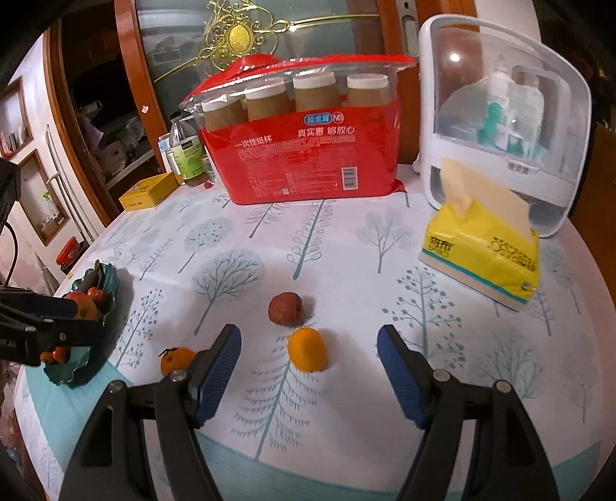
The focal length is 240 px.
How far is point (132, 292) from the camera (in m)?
0.28
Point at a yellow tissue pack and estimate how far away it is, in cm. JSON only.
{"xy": [480, 239], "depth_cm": 17.8}
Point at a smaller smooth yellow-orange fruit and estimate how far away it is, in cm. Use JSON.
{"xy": [307, 348], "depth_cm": 16.9}
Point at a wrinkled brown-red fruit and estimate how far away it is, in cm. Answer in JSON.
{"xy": [285, 306], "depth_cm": 19.8}
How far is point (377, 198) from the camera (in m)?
0.34
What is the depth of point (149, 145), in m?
1.21
